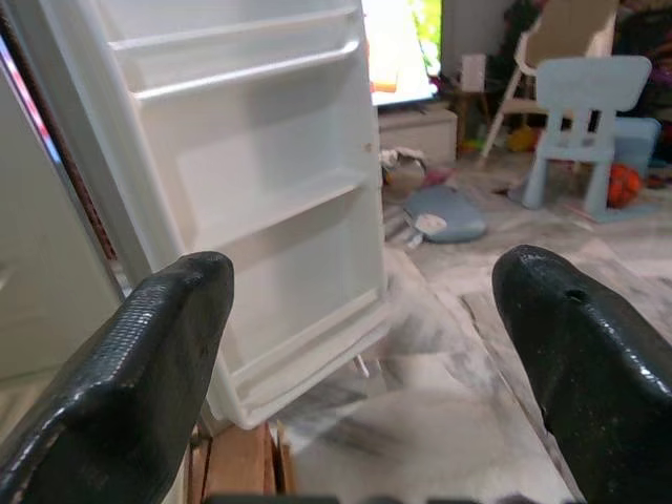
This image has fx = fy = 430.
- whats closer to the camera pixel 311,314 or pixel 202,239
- That would be pixel 202,239.
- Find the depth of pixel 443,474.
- Its depth is about 91.5 centimetres.
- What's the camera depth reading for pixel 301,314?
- The camera is 83.8 centimetres from pixel 301,314.
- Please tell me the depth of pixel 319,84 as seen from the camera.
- Estimated at 66.5 centimetres.
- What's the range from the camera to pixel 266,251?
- Around 73.4 centimetres.
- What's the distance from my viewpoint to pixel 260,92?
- Roughly 60.9 centimetres.
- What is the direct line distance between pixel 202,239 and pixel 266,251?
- It comes to 14.4 centimetres.
